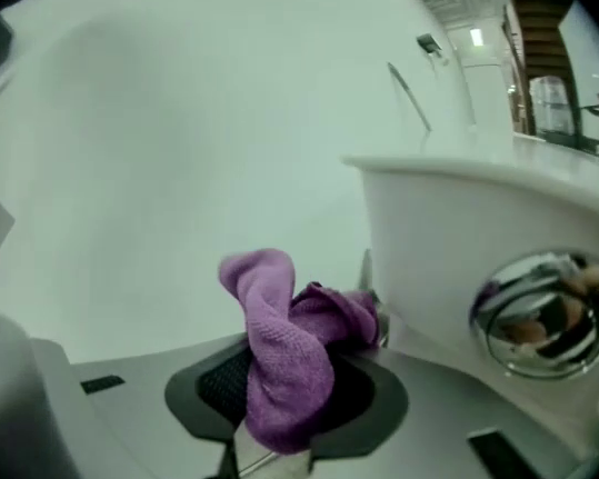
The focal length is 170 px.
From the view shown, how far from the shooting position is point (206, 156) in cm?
22.1

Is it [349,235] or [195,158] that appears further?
[349,235]

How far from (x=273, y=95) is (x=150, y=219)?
0.294 meters

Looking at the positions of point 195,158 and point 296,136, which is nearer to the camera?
point 195,158

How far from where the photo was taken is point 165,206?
202 millimetres

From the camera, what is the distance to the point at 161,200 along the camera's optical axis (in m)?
0.198

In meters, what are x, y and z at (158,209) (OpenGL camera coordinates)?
(-0.203, 0.047, -0.197)

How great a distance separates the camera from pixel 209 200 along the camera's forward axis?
237 mm

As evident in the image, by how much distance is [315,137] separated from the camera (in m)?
0.316

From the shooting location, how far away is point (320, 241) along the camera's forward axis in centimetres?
37.2

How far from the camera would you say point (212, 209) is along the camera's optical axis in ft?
0.794

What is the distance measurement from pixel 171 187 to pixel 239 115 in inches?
6.18

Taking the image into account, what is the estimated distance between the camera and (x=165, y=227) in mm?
207

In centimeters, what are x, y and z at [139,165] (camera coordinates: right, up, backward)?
(-22.2, 11.0, -17.0)

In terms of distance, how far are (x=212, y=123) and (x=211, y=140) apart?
0.028 metres

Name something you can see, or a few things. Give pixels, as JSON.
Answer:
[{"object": "bunched cloth", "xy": [289, 343]}, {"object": "round chrome button", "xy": [539, 306]}]

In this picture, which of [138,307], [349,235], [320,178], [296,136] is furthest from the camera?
[349,235]

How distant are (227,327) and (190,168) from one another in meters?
0.292
